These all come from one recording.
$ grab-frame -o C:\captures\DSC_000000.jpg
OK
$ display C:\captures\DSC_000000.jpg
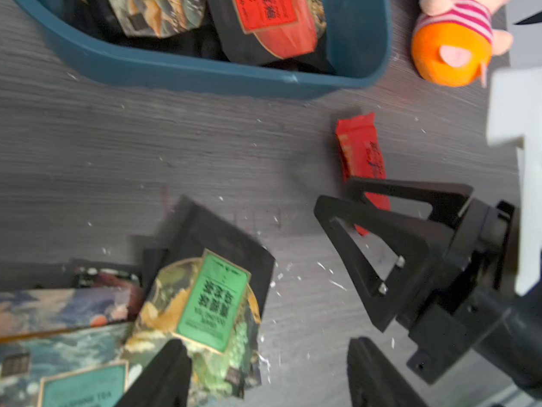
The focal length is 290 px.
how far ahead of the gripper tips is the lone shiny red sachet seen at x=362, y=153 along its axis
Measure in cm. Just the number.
20.6

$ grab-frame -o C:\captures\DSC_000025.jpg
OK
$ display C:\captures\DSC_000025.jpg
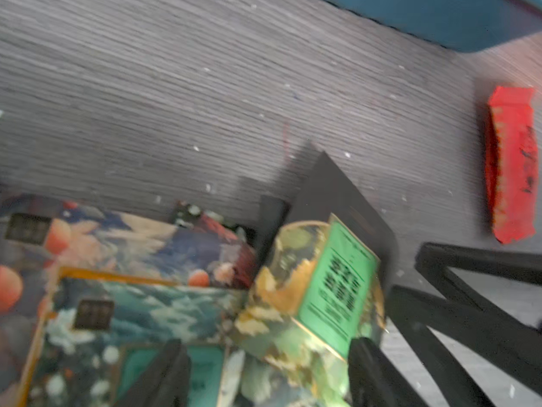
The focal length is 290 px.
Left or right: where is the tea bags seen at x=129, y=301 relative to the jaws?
left

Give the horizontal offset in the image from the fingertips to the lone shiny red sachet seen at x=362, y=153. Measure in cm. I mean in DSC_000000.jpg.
right: 9.9

